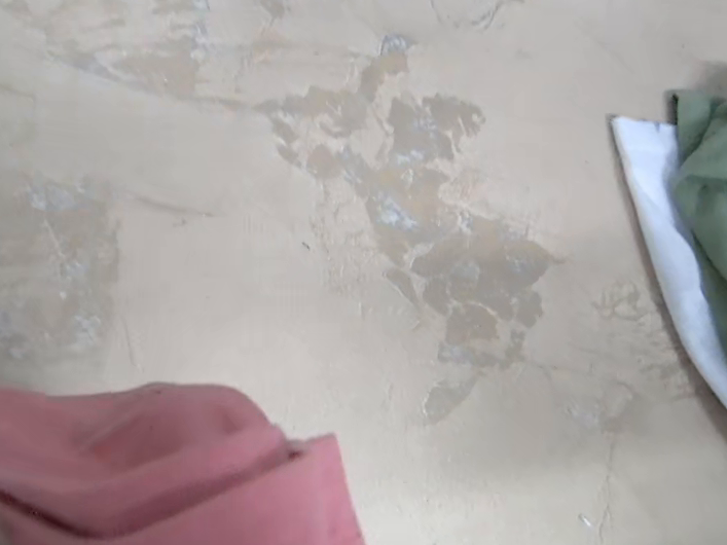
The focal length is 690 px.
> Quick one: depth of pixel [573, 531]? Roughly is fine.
34 centimeters
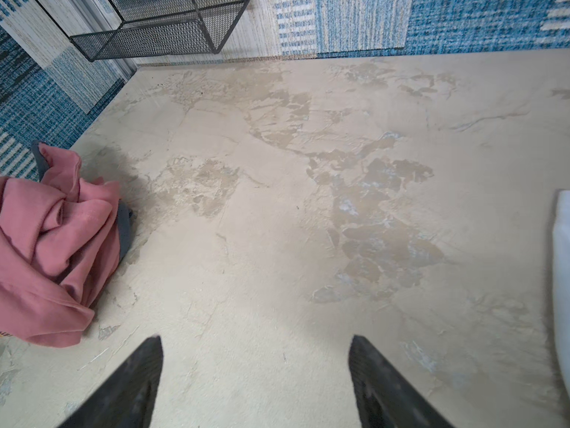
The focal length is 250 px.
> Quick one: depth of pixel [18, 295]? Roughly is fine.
22 centimeters
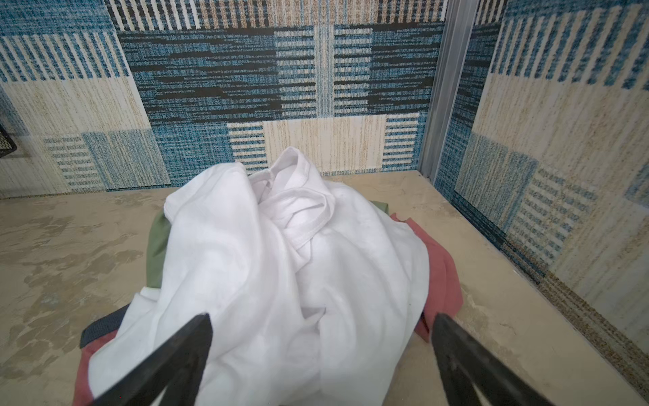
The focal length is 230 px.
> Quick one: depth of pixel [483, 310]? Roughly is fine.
23 centimeters
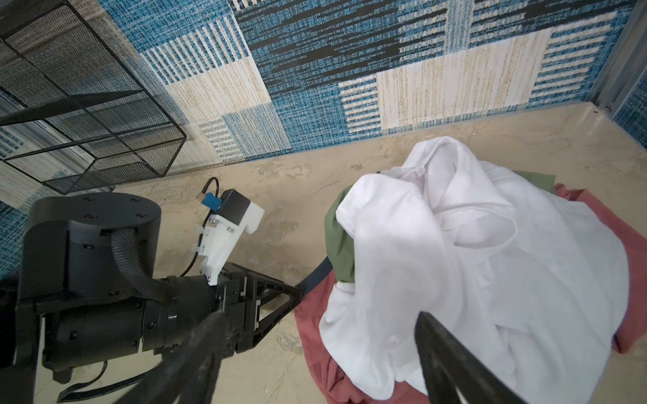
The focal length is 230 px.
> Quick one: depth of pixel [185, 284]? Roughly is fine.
21 centimeters
